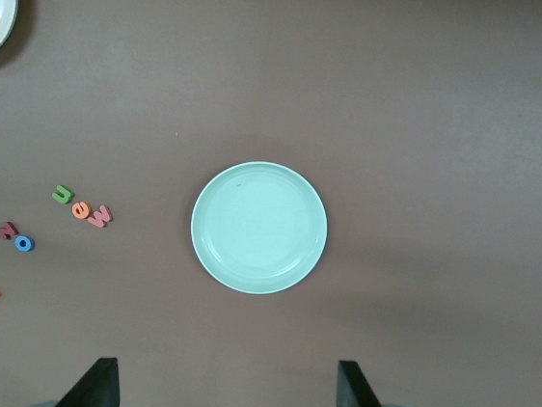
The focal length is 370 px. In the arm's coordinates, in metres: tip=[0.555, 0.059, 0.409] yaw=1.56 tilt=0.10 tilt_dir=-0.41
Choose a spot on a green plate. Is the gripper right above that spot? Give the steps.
Green plate: pixel (258, 227)
Spot straight below the gripper: (256, 217)
Error right in the image ≈ 0.004 m
Error up in the image ≈ -0.015 m
Image right, in the arm's axes = (cos(yaw), sin(yaw)) = (cos(1.56), sin(1.56)) = (0.011, 1.000)
Image up, in the arm's axes = (-sin(yaw), cos(yaw)) = (-1.000, 0.011)
Move = error right * image right + error up * image up = 0.004 * (0.011, 1.000) + (-0.015) * (-1.000, 0.011) = (0.015, 0.004) m
New position = tip + move = (0.555, 0.059) + (0.015, 0.004) = (0.570, 0.063) m
Length of the move = sqrt(0.015^2 + 0.004^2) = 0.016 m
Lined up (within 0.02 m)? 0.016 < 0.02, so yes
